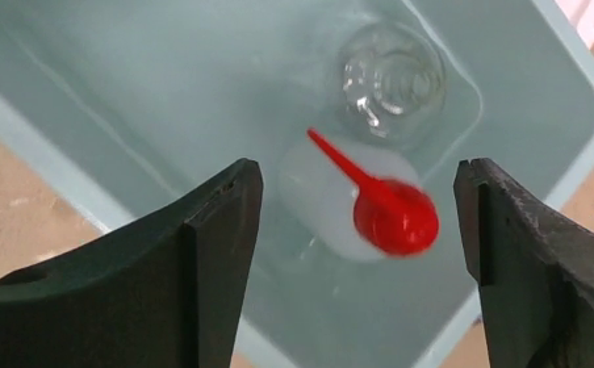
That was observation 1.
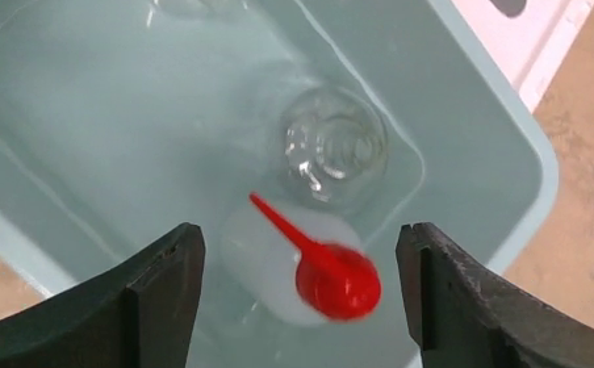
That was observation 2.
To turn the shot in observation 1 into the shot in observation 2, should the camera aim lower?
no
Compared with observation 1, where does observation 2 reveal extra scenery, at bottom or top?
top
